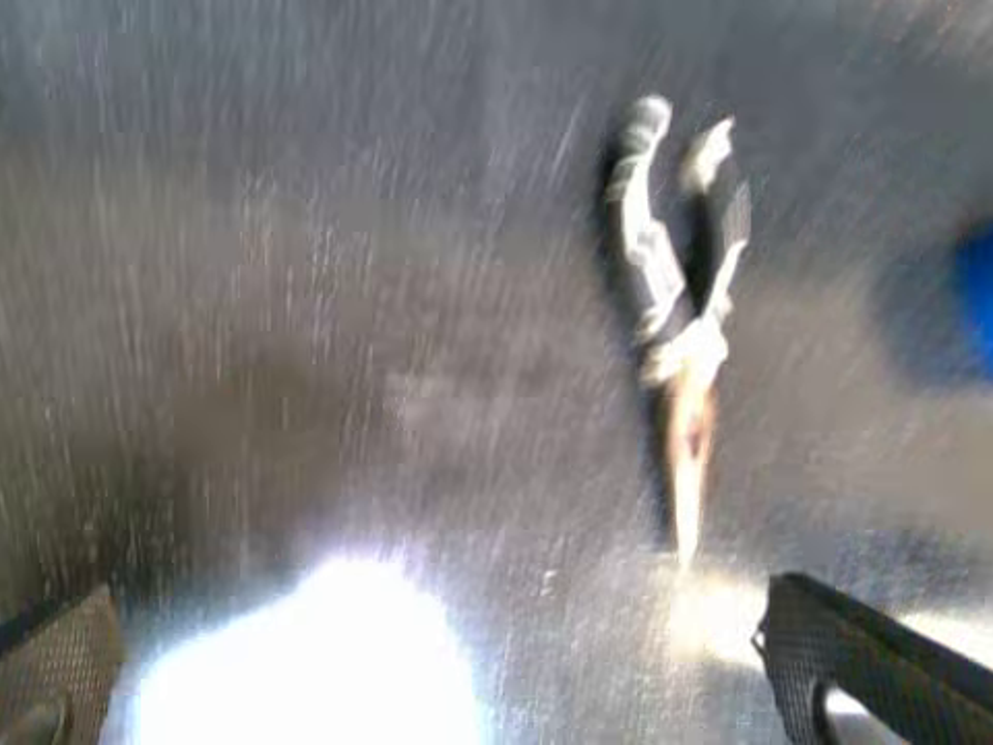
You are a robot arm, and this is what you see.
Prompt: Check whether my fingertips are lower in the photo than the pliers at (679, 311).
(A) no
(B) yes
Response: B

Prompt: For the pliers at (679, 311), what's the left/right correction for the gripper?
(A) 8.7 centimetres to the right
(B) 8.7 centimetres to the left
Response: A

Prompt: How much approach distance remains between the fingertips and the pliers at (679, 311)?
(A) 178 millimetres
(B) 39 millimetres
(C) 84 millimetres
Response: A

